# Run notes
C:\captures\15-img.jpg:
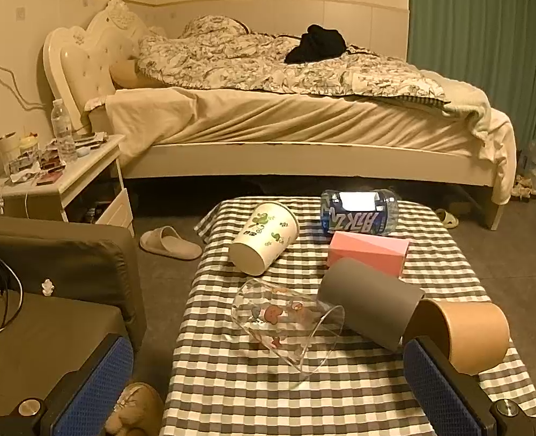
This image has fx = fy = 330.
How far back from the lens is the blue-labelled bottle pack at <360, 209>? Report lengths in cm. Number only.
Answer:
46.7
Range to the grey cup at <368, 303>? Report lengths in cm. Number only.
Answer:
30.8
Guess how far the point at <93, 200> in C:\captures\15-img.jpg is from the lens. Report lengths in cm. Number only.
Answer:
127.4
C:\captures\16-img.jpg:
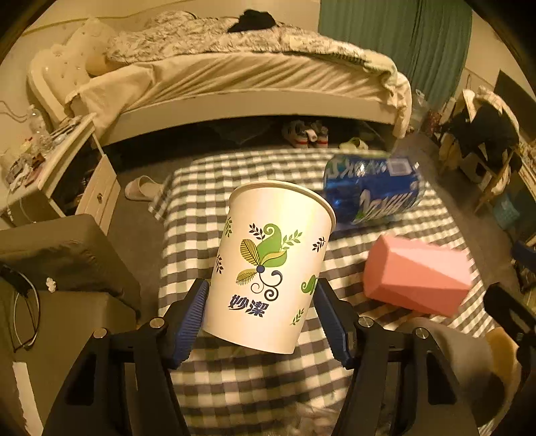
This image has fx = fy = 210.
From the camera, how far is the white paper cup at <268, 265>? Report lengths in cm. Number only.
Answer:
9.5
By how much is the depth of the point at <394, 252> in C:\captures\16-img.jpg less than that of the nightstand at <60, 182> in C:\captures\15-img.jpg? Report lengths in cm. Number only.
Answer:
68.9
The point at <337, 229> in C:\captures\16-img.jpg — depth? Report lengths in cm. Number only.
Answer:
20.3
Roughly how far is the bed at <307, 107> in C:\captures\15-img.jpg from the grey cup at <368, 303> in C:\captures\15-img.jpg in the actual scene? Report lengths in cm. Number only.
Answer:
108.2
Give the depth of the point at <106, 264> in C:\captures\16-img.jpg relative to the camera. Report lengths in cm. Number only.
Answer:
34.1
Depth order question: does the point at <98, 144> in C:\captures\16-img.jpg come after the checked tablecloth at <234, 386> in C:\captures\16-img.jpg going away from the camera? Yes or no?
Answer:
yes
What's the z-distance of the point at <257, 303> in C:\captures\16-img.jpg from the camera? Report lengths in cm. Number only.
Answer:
8.9
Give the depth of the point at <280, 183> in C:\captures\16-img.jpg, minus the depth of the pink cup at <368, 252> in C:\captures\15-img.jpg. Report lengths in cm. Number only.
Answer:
-28.2
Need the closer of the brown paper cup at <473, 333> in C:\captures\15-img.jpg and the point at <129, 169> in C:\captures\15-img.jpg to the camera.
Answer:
brown paper cup at <473, 333> in C:\captures\15-img.jpg
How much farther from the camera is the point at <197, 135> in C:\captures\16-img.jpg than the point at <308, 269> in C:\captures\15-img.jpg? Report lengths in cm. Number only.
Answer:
78.6
